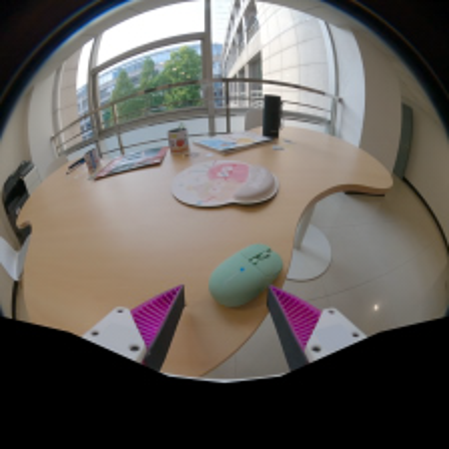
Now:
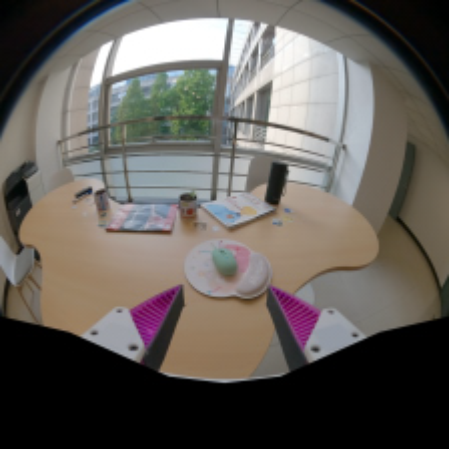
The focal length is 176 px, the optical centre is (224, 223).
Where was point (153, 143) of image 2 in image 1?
[146, 116]
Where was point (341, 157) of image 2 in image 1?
[339, 110]
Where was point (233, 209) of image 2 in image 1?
[228, 140]
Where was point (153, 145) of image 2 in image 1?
[146, 118]
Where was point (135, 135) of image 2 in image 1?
[127, 111]
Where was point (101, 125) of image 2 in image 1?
[92, 110]
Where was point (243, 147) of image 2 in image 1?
[238, 105]
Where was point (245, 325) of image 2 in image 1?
[249, 235]
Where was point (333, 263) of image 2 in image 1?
[348, 181]
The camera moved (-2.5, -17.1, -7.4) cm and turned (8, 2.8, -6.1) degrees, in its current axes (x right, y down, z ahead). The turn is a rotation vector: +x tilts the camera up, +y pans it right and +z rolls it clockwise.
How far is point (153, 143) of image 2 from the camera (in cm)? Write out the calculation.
In image 1: (146, 116)
Lens distortion: too large to triangulate
Estimated depth ≈ 180.2 cm
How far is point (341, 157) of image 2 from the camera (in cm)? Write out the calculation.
In image 1: (339, 110)
Lens distortion: too large to triangulate
Estimated depth ≈ 172.6 cm
